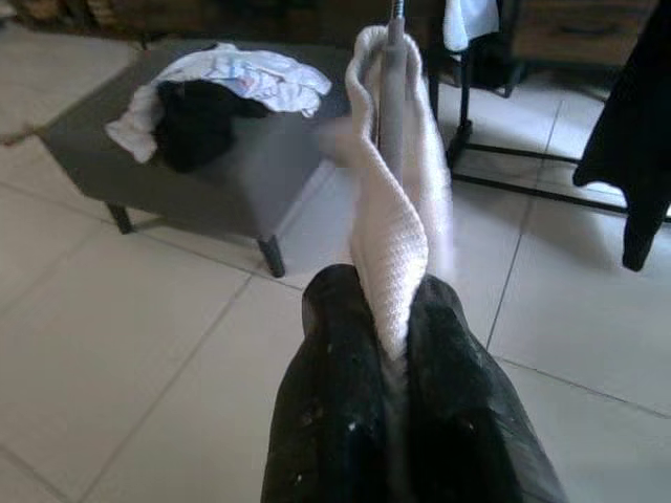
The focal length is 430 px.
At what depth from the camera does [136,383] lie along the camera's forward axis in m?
0.84

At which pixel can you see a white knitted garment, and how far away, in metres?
(393, 220), 0.073 metres

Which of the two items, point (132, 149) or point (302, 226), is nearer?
point (132, 149)

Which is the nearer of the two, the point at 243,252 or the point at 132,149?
the point at 132,149

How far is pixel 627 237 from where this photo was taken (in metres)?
0.78

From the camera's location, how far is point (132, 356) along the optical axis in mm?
879

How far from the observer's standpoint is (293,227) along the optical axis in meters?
1.01

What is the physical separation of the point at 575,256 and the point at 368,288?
87.6 centimetres

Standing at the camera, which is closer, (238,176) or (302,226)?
(238,176)

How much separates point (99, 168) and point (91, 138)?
0.06 m

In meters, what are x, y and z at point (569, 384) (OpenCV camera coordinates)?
(0.390, 0.222, 0.688)

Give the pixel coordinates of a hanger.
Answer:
(391, 94)

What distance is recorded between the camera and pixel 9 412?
2.798ft

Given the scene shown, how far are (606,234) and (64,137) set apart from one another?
1.11 m

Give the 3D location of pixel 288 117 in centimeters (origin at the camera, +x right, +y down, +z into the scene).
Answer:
(-8.9, -25.4, 80.5)

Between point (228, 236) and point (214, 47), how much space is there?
1.376ft

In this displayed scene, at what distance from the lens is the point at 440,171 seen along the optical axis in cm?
10.6

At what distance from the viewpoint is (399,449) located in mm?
62

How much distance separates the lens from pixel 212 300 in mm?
927
